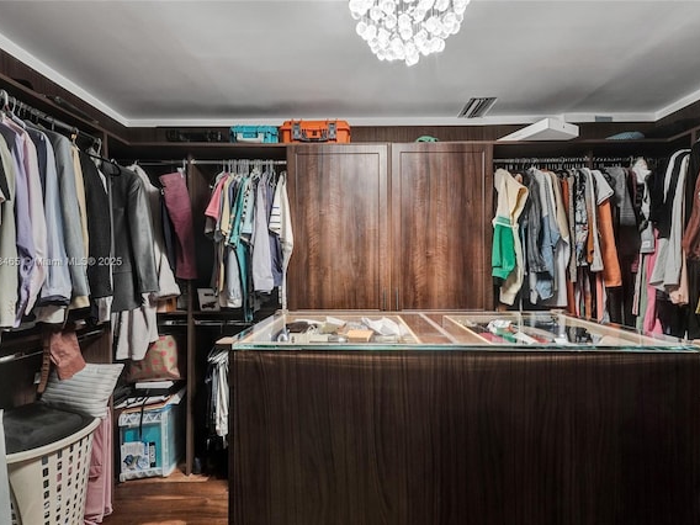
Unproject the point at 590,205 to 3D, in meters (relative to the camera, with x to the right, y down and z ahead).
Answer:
(1.47, -0.35, 2.17)

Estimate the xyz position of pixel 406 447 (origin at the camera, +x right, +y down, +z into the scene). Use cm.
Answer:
(14, 47, 92)

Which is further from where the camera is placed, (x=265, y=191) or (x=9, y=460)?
(x=265, y=191)

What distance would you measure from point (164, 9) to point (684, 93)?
303 cm

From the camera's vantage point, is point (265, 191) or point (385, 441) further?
point (265, 191)

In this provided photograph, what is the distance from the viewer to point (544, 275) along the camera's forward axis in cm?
220

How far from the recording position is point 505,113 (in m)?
2.61

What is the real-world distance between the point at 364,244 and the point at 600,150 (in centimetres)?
171

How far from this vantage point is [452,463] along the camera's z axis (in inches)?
36.0

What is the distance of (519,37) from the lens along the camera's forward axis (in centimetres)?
172

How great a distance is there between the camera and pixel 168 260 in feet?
7.32

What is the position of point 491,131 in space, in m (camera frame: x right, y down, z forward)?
(1.05, -0.98, 2.67)

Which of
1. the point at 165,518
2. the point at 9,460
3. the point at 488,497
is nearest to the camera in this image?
the point at 488,497

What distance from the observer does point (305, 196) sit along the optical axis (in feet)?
7.59

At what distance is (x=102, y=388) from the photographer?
5.96 feet

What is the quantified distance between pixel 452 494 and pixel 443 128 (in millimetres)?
2424

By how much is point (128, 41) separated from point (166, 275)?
1.23 m

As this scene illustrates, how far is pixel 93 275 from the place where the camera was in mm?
1699

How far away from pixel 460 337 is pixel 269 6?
5.02 feet

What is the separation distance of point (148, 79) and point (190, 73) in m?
0.28

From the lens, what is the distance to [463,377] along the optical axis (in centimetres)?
92

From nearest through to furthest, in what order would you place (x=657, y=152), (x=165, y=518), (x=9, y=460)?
(x=9, y=460), (x=165, y=518), (x=657, y=152)

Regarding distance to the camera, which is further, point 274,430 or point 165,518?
point 165,518
